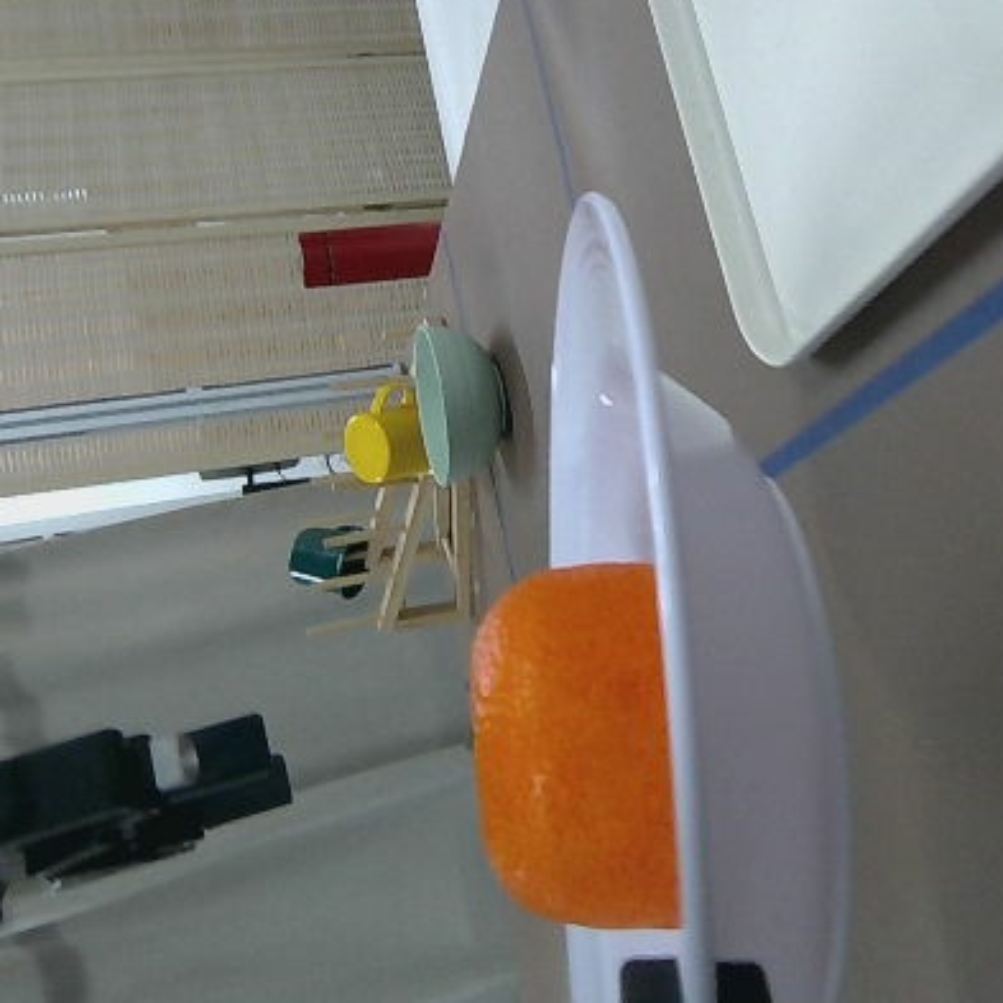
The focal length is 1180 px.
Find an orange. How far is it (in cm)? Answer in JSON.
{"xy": [572, 754], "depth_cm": 19.0}
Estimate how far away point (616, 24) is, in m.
0.59
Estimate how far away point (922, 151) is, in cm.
35.2
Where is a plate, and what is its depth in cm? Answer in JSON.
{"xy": [652, 481], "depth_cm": 17.0}
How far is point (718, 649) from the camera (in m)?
0.16
